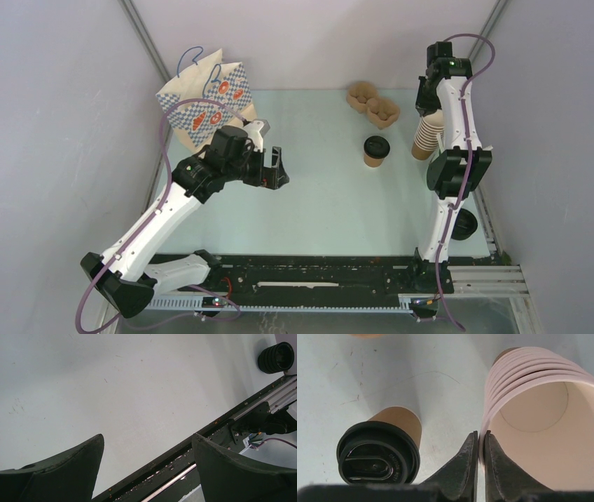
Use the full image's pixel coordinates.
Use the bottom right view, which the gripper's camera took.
* **camera proximity the lidded coffee cup at <378, 455> vs point <321, 371>:** the lidded coffee cup at <378, 455>
* **point <530, 406> z distance from camera:** 20.2 centimeters
* **point <433, 378> z-depth:** 33.7 centimeters
* **farther-by point <575, 360> vs point <371, 335>:** 5.8 centimeters
* **point <538, 334> z distance from camera:** 29.9 centimeters
